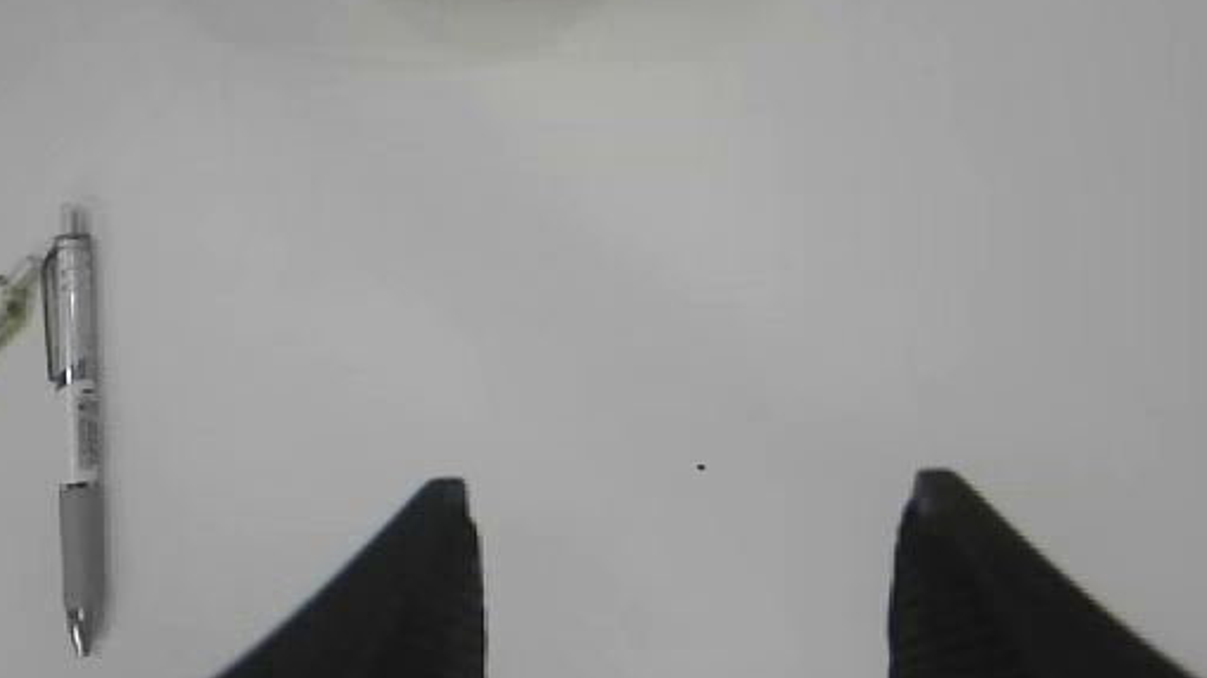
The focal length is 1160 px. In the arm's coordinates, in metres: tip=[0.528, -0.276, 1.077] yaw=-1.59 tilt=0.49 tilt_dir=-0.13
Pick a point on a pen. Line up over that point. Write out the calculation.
Pen: pixel (69, 261)
Going straight down, the gripper lands at: (622, 388)
Offset right in the picture: about -0.187 m
Offset up in the picture: about 0.045 m
Picture right, in the arm's axes = (cos(yaw), sin(yaw)) = (cos(-1.59), sin(-1.59)) = (-0.019, -1.000)
Picture up, in the arm's axes = (-sin(yaw), cos(yaw)) = (1.000, -0.019)
Move = offset right * picture right + offset up * picture up = -0.187 * (-0.019, -1.000) + 0.045 * (1.000, -0.019) = (0.049, 0.186) m
New position = tip + move = (0.528, -0.276) + (0.049, 0.186) = (0.577, -0.090) m
Distance to move = sqrt(0.049^2 + 0.186^2) = 0.192 m
Lined up to begin with (within 0.02 m)? 0.192 >= 0.02, so no
